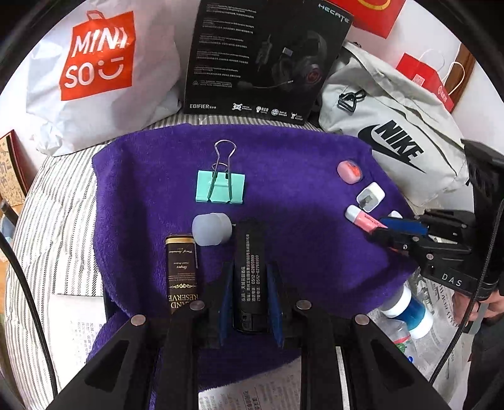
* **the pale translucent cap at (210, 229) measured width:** 1.1 inches
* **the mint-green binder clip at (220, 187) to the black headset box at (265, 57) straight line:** 7.8 inches
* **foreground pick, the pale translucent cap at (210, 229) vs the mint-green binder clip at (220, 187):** the pale translucent cap
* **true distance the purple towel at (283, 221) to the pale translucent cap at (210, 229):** 2.9 inches
